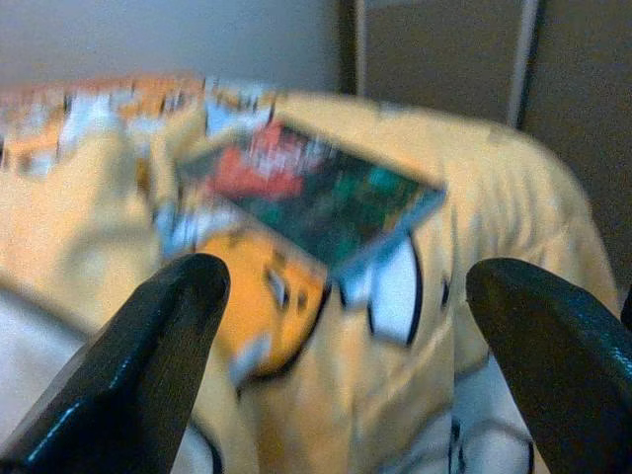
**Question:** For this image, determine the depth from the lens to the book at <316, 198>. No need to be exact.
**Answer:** About 13in

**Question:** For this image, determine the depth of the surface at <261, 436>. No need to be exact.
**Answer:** About 9in

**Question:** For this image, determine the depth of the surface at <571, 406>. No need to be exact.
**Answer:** About 3in

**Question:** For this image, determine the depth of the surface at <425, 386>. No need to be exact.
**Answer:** About 11in

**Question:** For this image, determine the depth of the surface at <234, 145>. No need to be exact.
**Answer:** About 17in

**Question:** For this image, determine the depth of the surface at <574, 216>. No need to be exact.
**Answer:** About 17in

